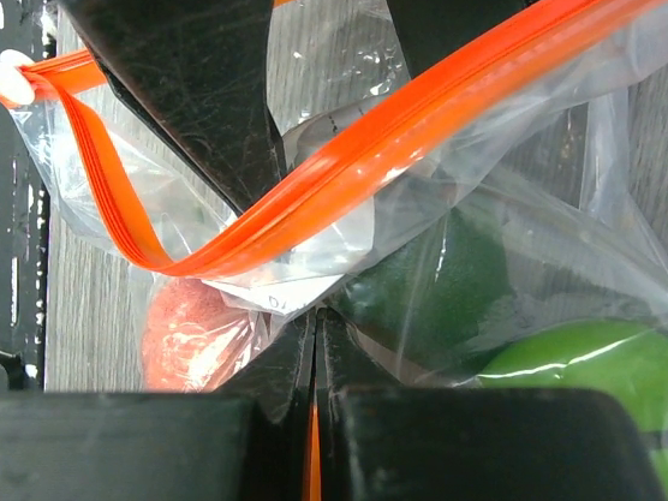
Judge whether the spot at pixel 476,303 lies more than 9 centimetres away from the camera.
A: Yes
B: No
A
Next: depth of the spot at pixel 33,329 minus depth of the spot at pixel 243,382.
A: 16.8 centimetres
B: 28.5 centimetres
A
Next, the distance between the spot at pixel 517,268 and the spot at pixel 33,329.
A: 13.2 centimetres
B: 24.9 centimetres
B
